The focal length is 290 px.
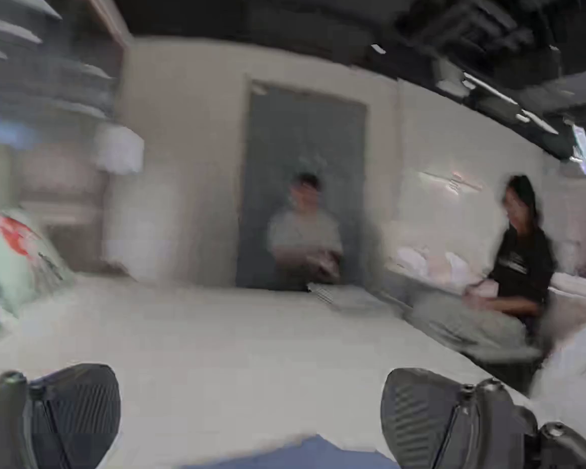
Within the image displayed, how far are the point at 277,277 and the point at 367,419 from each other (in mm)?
1179

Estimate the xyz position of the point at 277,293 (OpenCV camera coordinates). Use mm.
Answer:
(-73, 298, 1425)

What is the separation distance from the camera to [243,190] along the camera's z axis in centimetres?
287.0

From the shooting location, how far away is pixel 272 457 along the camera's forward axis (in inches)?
14.46

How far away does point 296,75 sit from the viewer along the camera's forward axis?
9.536 ft

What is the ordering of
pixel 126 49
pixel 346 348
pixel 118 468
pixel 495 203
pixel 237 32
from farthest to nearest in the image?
pixel 495 203, pixel 237 32, pixel 126 49, pixel 346 348, pixel 118 468

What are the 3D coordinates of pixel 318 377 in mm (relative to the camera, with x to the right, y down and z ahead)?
(71, 352, 655)

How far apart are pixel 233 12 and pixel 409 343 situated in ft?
11.863

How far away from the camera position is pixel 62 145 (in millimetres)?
1524

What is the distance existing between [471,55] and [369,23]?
259.6cm

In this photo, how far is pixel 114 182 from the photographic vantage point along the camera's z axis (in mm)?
2516

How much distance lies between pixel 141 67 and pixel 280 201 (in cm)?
217.0

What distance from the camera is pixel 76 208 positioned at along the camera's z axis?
1830 mm

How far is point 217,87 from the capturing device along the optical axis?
2.716 metres

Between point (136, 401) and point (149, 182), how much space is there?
260.6 centimetres

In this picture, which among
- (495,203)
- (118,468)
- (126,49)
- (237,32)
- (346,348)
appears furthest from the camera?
(495,203)

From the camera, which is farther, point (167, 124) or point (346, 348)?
point (167, 124)

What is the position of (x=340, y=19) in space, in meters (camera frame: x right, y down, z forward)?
(0.511, -1.992, 2.185)

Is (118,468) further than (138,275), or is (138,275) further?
(138,275)

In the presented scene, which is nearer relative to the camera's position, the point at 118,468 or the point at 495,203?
the point at 118,468

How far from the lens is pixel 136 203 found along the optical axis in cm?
258.9

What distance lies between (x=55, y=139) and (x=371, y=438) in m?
2.272

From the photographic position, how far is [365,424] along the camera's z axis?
47.4cm
